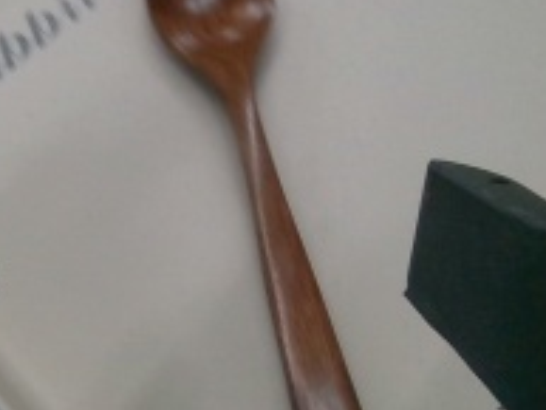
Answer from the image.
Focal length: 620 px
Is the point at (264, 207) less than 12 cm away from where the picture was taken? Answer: no
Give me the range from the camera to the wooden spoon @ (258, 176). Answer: 17.9 cm
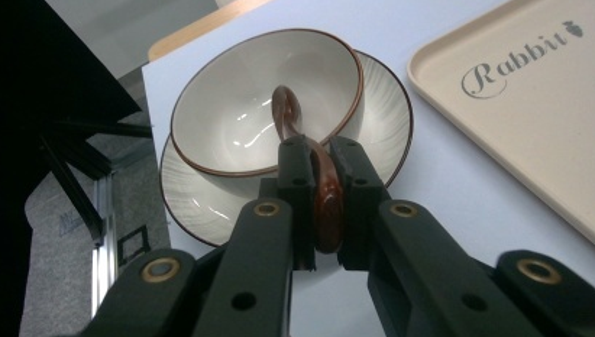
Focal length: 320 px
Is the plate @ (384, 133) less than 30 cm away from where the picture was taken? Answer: yes
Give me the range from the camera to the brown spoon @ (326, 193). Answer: 8.8 cm
